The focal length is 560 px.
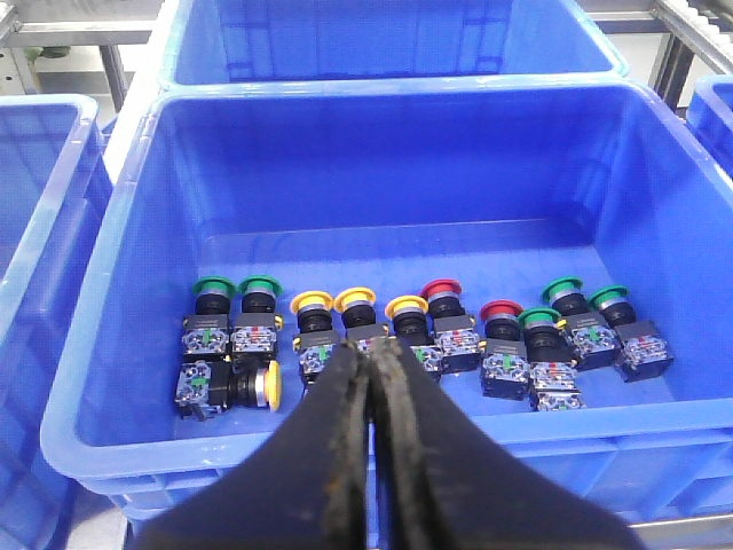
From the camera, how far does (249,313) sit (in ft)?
1.542

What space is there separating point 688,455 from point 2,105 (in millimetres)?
539

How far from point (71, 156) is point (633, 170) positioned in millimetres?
456

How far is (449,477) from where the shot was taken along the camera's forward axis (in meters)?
0.066

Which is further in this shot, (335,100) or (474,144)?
(474,144)

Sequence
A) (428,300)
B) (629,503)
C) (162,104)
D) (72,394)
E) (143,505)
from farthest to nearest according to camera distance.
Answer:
(428,300) > (162,104) > (629,503) > (143,505) > (72,394)

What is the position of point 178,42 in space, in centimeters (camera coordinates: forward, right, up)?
(53.9, -18.0, 19.7)

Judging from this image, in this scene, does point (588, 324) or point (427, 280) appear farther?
point (427, 280)

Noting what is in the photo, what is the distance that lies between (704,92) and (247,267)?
43.9cm

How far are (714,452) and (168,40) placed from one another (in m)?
0.541

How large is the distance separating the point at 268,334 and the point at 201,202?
0.522 feet

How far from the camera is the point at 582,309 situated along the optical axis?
485 millimetres

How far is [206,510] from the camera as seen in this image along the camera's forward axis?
0.058m

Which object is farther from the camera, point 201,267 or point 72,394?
point 201,267

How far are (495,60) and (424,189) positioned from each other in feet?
1.129

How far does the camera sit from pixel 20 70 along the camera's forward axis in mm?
1080

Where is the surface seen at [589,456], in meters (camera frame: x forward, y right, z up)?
(0.301, 0.118, -0.110)

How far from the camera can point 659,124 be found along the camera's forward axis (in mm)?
458

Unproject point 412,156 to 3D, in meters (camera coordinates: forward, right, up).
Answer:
(0.527, 0.043, 0.087)

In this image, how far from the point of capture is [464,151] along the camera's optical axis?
20.80 inches

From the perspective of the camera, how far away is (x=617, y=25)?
1107 mm

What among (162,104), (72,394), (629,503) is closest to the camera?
(72,394)

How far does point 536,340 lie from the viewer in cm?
46.2
